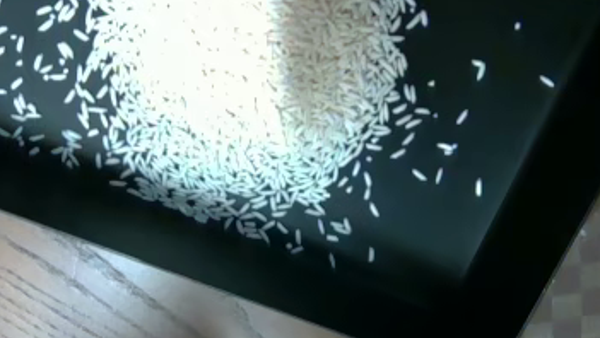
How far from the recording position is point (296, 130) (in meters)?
0.22

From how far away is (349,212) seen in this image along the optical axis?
230mm

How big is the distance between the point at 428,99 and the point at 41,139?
15.4cm

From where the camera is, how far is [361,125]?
223 mm

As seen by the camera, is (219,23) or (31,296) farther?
(31,296)

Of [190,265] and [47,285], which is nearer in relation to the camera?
[190,265]

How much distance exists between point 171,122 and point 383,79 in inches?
3.31

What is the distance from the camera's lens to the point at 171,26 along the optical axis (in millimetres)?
212

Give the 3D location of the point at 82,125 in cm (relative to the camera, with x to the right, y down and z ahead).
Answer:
(-8.6, -1.7, 21.8)

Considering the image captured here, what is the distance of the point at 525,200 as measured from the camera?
22.4cm

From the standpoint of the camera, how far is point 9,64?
212 millimetres

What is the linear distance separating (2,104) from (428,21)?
0.551 feet

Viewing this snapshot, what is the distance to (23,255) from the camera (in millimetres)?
229

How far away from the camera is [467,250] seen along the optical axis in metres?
0.23

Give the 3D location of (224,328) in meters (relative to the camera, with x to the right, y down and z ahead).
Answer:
(-0.034, 0.071, 0.240)

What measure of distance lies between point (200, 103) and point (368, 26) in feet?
0.23

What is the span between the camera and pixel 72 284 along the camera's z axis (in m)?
0.23

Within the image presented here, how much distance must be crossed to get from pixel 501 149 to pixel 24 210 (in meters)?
0.18

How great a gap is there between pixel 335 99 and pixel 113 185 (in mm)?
96

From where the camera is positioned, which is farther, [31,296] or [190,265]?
[31,296]

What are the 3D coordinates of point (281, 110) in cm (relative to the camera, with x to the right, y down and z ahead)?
(-0.8, -2.3, 22.0)
